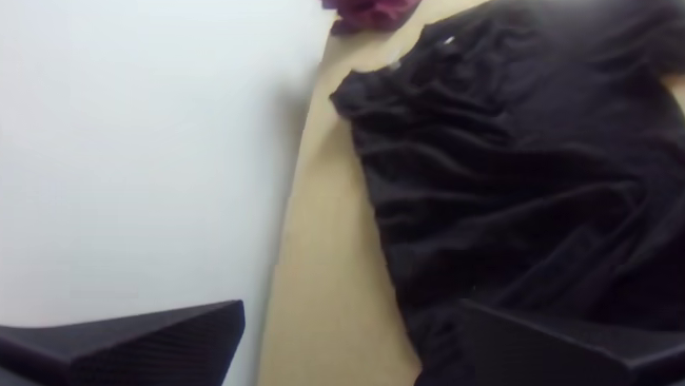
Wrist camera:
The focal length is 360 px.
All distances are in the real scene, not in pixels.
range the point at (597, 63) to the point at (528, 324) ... 0.347 m
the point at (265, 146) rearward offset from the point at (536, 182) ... 0.431 m
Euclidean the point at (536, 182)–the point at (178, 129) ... 0.532 m
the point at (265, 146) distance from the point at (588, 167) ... 0.585 m
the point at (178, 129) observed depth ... 0.562 m
